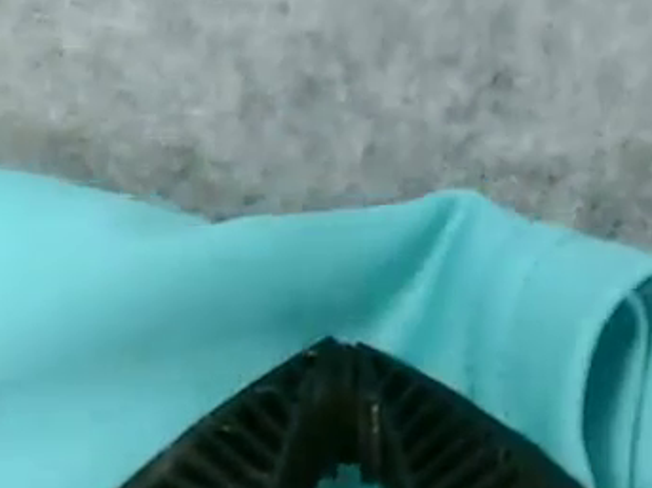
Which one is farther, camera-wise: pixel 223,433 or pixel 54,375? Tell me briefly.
It would be pixel 54,375.
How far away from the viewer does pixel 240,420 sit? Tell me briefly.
That's 11.1 cm.
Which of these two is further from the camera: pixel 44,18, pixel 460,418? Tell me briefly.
I think pixel 44,18.
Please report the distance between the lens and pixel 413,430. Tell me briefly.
I'd say 10.9 cm.
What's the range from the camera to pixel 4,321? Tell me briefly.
It's roughly 13.2 cm from the lens.
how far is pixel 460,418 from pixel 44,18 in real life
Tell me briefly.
About 8.8 cm apart.
